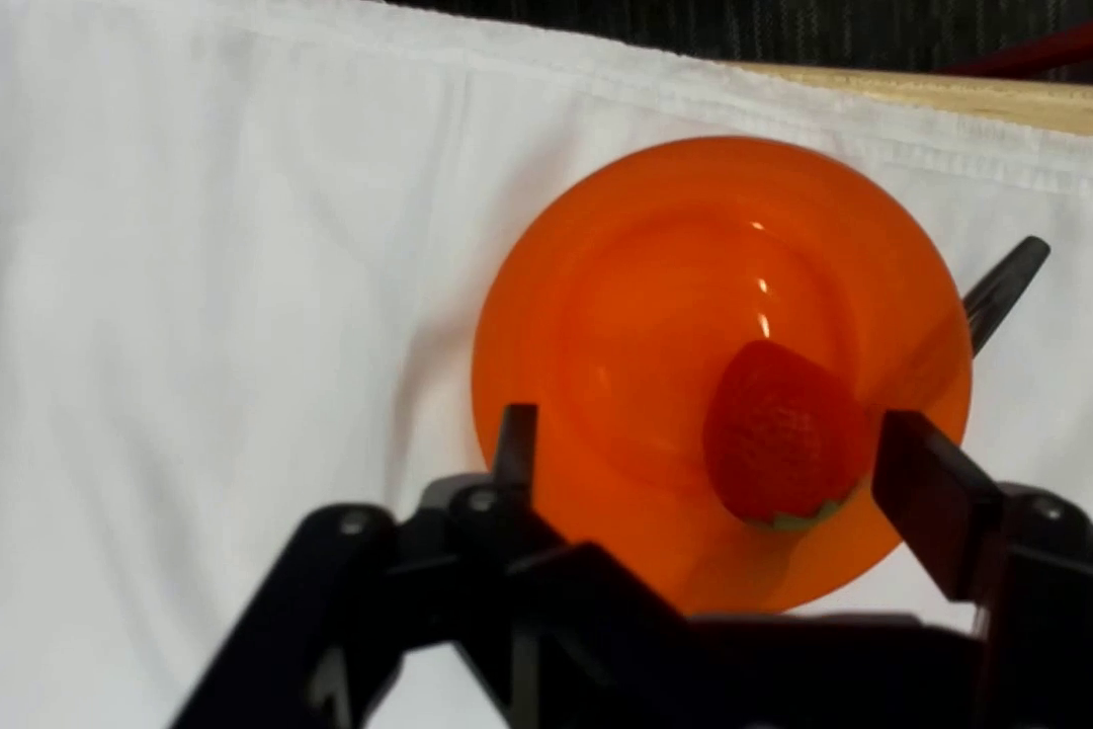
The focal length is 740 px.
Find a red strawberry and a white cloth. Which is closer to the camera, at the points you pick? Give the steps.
Red strawberry: at (787, 436), depth ≈ 18.0 cm
White cloth: at (243, 178), depth ≈ 22.4 cm
Depths: 18.0 < 22.4
Closer: red strawberry
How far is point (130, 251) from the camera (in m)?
0.230
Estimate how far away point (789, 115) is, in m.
0.211
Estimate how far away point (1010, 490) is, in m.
0.128
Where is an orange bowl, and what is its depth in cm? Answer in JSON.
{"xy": [725, 241], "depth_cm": 19.2}
